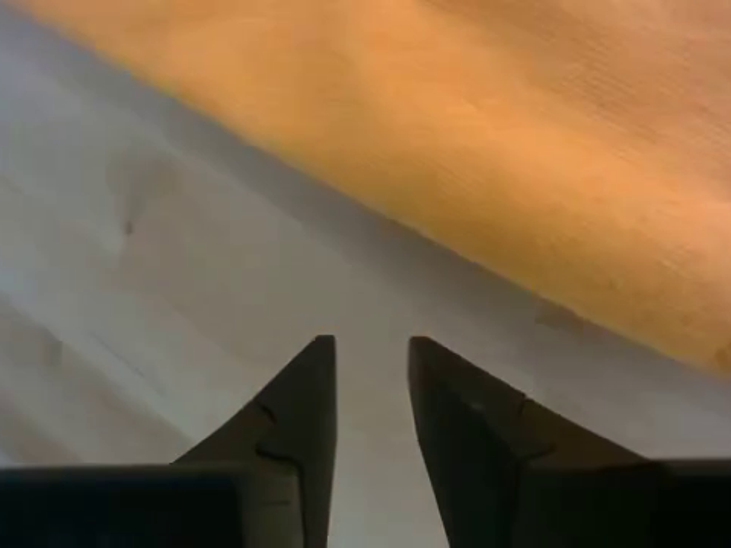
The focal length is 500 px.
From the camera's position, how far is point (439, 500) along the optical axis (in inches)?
3.50

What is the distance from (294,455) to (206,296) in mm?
122

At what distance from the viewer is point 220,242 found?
0.534 feet

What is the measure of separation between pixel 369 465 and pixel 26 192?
0.163m

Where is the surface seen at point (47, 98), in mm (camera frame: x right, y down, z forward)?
(-113, -63, 168)

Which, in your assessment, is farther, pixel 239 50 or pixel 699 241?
pixel 239 50

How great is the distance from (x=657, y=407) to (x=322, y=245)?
0.103 metres

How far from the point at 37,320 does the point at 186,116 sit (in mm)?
112

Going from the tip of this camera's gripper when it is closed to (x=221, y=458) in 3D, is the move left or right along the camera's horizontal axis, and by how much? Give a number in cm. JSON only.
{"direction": "left", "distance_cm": 2.1}

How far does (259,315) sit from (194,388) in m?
0.043

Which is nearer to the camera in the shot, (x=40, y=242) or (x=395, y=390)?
(x=395, y=390)

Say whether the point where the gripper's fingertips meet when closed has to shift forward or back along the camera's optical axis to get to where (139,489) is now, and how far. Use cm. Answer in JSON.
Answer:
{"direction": "back", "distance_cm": 7.7}

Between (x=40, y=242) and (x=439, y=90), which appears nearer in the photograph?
(x=439, y=90)

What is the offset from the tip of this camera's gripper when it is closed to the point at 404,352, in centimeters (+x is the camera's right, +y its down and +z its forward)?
(0.8, 0.6, 4.4)

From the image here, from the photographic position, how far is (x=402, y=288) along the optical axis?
0.149 meters

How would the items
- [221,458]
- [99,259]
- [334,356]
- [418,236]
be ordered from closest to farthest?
[221,458] → [334,356] → [418,236] → [99,259]

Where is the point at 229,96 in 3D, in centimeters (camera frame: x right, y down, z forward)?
(-4.0, -5.2, 14.2)

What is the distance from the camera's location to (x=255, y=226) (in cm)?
15.7

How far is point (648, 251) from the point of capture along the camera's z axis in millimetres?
110

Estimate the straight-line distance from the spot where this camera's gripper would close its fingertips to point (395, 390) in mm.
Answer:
52

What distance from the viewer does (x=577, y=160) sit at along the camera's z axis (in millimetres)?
118

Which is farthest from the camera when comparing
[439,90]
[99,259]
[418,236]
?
[99,259]

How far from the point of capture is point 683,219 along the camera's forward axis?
0.353ft

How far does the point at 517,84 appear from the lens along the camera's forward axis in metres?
0.121

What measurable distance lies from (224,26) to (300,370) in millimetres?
108

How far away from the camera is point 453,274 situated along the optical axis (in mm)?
144

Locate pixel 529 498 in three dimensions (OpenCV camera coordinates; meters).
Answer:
(0.019, 0.026, 0.059)
